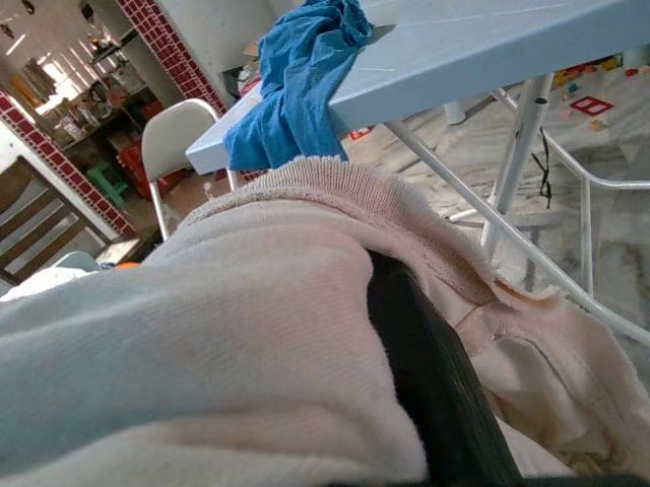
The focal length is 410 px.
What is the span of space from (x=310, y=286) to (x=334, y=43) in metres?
0.638

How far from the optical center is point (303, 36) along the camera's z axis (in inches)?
24.79

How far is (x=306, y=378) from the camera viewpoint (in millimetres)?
61

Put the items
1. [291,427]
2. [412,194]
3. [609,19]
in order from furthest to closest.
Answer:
[609,19], [412,194], [291,427]

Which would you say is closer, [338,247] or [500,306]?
[338,247]

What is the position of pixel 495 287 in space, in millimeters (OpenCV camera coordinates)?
(46, 13, 111)

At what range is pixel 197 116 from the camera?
1.126 m

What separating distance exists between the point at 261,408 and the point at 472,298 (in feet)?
0.233

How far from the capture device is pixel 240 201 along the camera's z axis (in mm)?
83

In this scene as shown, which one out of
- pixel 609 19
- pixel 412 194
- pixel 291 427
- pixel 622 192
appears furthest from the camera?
pixel 622 192

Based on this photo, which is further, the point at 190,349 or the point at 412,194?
the point at 412,194

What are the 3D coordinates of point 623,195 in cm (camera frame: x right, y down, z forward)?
(78.1, -11.4, 107.6)

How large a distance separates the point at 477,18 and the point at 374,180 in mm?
485

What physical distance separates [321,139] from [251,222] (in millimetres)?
457

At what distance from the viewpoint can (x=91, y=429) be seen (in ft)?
0.191

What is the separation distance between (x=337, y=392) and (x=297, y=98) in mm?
518

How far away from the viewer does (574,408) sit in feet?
0.357

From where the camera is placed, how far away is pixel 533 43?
0.383 m

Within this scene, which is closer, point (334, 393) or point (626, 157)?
point (334, 393)

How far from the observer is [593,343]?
0.113 metres

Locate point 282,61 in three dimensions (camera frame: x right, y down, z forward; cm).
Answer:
(-6.6, -27.5, 63.7)

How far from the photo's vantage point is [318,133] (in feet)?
1.687

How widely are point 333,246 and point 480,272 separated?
0.179ft
